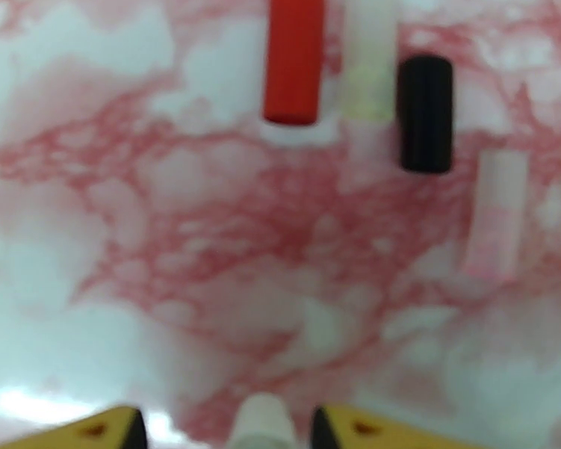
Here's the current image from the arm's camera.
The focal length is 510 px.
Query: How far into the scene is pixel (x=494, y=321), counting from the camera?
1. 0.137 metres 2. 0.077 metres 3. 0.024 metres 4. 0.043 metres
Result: 1
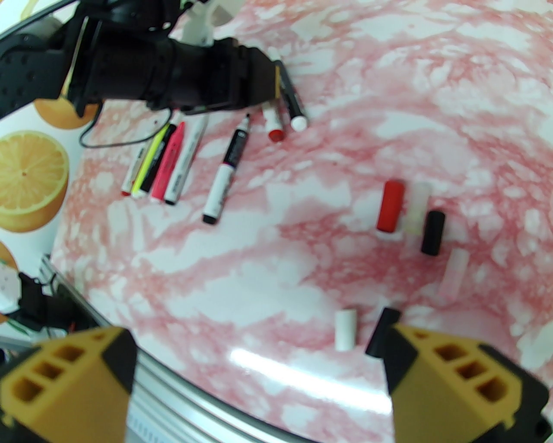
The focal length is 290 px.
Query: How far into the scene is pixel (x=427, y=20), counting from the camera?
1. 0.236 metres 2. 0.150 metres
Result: 1
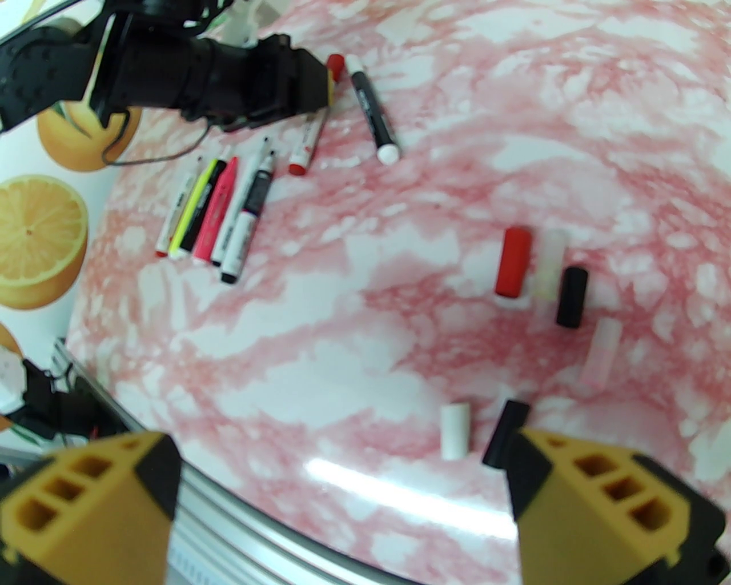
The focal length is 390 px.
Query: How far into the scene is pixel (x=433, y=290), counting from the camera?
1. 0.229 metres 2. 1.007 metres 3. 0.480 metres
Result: 1
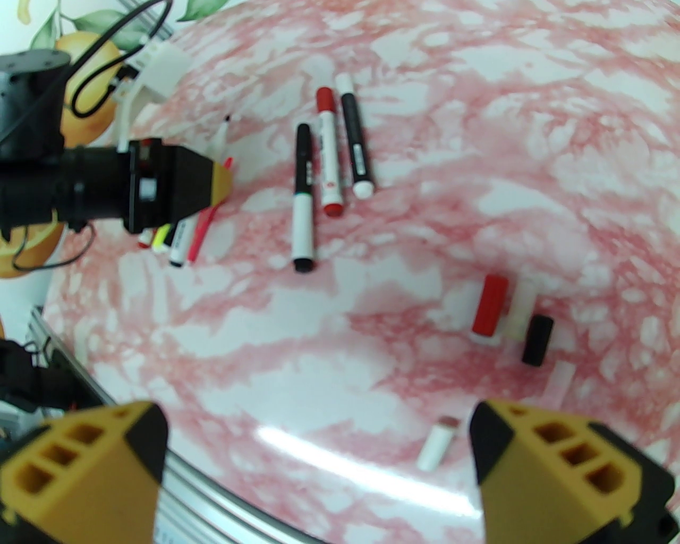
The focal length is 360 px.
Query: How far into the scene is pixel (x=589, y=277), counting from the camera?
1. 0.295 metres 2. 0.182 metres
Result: 2
